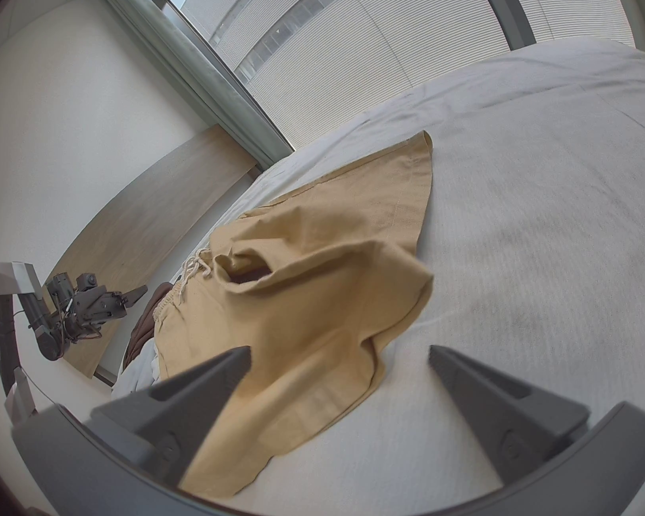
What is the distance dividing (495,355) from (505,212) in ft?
0.299

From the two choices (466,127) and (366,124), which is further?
(366,124)

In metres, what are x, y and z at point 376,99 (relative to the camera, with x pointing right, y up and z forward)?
(0.266, 0.817, 0.861)

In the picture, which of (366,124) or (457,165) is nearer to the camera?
(457,165)

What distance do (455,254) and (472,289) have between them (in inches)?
1.07

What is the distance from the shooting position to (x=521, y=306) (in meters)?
0.069

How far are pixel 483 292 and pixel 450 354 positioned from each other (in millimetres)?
43

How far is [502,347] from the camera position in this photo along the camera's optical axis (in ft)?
0.216

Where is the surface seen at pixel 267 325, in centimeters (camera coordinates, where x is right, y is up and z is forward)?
(-3.3, -4.0, 11.9)

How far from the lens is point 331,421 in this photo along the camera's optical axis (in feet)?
0.316

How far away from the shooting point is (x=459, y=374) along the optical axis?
0.059 metres

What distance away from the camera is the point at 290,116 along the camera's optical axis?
43.42 inches

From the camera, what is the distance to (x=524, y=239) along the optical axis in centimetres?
8.3

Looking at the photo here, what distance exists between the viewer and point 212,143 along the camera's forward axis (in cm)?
108.8

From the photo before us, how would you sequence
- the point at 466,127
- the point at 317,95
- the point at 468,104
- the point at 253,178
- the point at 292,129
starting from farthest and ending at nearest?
the point at 253,178
the point at 292,129
the point at 317,95
the point at 468,104
the point at 466,127

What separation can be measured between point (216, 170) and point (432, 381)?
53.36 inches

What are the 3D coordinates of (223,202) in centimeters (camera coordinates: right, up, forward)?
(-60.6, 32.6, 116.4)

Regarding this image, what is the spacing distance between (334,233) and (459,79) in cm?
60.7

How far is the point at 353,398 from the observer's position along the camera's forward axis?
0.319ft

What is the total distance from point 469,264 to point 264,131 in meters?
1.328

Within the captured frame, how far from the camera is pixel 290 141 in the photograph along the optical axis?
1234mm

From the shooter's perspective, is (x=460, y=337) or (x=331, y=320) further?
(x=331, y=320)

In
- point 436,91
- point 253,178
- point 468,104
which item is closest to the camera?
point 468,104
